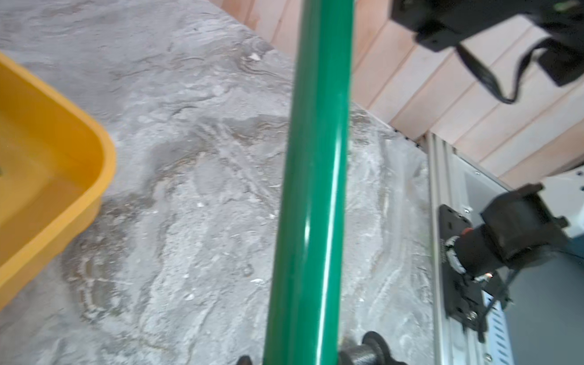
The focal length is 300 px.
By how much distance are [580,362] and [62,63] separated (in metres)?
0.832

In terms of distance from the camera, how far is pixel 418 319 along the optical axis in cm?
37.0

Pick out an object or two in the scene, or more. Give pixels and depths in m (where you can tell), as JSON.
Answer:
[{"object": "small hoe", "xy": [310, 202]}, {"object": "tabletop", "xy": [172, 156], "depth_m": 0.341}]

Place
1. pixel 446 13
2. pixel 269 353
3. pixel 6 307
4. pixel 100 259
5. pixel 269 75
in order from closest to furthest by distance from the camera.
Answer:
1. pixel 269 353
2. pixel 446 13
3. pixel 6 307
4. pixel 100 259
5. pixel 269 75

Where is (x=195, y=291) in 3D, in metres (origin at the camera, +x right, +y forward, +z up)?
(-0.089, 0.271, -0.095)

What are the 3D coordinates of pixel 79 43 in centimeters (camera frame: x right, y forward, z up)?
(-26.0, 36.9, 15.8)

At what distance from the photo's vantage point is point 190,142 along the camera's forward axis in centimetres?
36.3

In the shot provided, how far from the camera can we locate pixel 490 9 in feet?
0.374

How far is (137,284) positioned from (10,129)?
17.3 centimetres

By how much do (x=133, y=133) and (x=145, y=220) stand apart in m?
0.105

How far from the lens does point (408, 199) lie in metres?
0.501

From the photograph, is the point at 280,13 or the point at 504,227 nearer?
the point at 504,227

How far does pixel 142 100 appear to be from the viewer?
0.365 m

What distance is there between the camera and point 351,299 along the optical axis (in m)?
0.342

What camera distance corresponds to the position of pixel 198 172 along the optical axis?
1.131 feet

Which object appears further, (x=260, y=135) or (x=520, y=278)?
(x=520, y=278)

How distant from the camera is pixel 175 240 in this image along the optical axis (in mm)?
289

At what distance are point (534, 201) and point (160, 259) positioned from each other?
1.415ft
